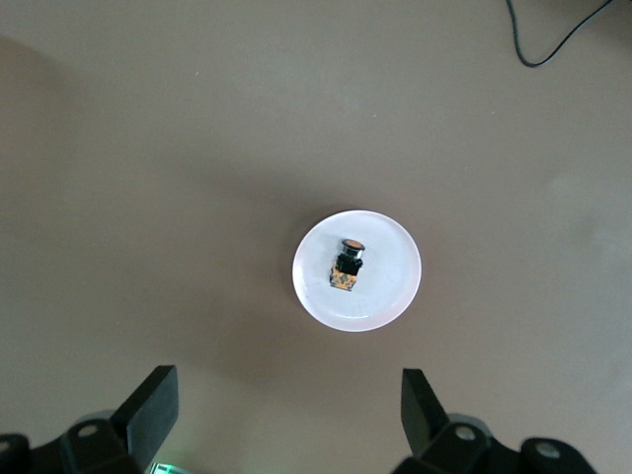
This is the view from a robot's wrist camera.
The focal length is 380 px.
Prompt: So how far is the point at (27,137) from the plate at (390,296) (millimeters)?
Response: 561

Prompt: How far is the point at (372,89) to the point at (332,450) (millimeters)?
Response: 587

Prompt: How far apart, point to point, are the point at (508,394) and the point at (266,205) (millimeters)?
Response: 502

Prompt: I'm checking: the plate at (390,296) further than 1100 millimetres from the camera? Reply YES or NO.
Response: NO

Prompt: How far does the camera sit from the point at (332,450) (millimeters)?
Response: 656

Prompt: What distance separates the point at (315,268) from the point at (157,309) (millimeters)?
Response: 254

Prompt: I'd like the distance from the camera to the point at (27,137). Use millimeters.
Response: 520

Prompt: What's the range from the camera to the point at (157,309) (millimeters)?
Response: 587

